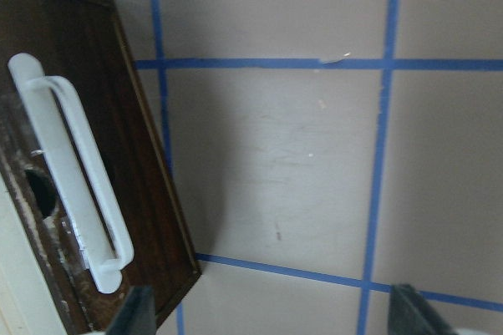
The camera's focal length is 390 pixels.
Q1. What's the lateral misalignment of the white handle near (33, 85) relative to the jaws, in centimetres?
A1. Left 17.3 centimetres.

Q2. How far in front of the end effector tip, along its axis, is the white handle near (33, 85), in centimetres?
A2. Approx. 15.6 centimetres.

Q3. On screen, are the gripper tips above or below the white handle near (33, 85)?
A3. Below.

